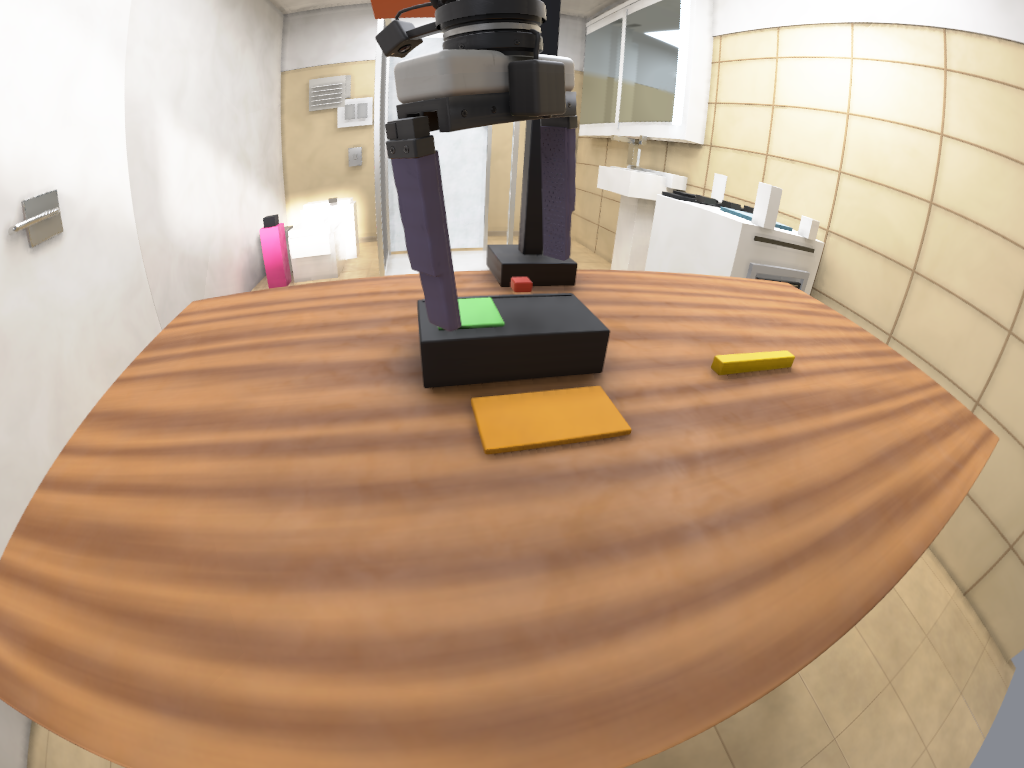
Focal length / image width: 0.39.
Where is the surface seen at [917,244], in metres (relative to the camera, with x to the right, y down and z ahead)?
(1.614, -0.555, 0.915)

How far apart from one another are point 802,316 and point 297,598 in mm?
775

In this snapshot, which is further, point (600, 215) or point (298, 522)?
point (600, 215)

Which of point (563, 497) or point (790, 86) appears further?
point (790, 86)

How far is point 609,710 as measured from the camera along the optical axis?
0.126 meters

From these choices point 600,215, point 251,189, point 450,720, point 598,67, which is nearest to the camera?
point 450,720

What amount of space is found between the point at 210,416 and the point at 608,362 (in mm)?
366

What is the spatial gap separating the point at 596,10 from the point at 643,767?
511.9 centimetres

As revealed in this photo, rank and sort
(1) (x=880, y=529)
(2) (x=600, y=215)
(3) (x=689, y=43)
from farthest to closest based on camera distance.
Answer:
1. (2) (x=600, y=215)
2. (3) (x=689, y=43)
3. (1) (x=880, y=529)

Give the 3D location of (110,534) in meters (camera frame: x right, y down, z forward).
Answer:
(-0.270, 0.101, 0.154)

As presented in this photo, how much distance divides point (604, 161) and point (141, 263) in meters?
3.740

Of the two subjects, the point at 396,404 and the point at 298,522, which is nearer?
the point at 298,522

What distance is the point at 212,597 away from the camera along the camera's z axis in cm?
14.7

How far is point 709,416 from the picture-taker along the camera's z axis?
308 mm

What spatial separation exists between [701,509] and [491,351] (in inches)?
7.69

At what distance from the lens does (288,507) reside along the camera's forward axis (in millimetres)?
207

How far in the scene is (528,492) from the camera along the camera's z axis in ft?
0.771

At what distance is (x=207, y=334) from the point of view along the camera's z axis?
0.390 meters

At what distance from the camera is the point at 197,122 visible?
149.9 centimetres

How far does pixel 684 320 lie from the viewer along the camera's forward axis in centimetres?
48.2

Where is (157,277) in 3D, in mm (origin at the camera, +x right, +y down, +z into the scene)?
(-1796, -540, 1395)

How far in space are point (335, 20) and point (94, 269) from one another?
3.541 meters

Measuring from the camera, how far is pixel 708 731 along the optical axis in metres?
0.584
